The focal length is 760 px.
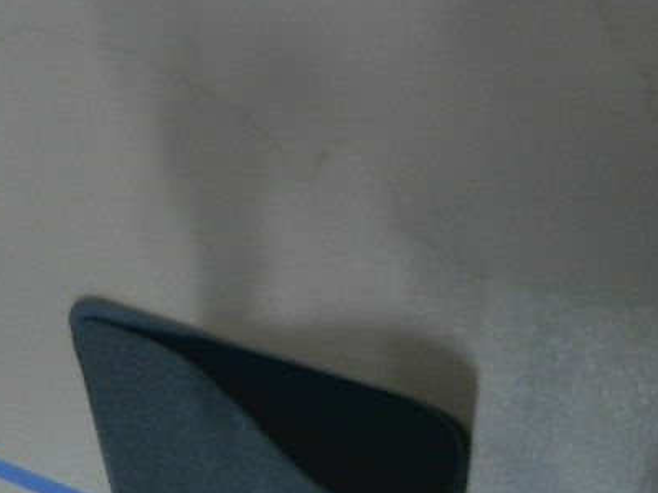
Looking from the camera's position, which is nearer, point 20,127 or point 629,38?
point 629,38

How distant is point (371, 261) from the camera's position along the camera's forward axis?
13.2 centimetres

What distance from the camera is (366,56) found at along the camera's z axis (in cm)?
11.3

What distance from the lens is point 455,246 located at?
124 millimetres

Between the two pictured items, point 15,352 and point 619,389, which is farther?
point 15,352

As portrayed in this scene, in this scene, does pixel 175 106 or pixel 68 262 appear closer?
pixel 175 106

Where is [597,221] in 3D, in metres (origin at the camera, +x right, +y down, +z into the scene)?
(0.039, -0.004, 0.112)

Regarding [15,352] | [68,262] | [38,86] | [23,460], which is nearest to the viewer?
[38,86]

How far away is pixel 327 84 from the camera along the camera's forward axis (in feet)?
0.387

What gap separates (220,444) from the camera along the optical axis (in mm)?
161

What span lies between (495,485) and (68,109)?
4.31 inches

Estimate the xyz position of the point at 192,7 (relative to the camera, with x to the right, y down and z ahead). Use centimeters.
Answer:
(-2.2, -3.8, 12.0)

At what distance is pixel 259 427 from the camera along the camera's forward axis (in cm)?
15.4

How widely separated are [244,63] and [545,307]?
6.2 cm

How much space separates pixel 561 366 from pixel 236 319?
2.49 inches

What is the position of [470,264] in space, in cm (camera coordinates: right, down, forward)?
(2.3, 0.3, 12.5)

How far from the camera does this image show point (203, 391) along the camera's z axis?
15.7 centimetres

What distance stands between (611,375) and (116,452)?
123 millimetres

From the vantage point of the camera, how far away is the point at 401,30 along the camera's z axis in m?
0.108

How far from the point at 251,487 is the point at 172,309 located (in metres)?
0.042

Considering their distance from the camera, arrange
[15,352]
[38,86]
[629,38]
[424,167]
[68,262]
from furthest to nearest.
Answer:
[15,352], [68,262], [38,86], [424,167], [629,38]

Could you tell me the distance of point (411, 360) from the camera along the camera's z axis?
141 mm
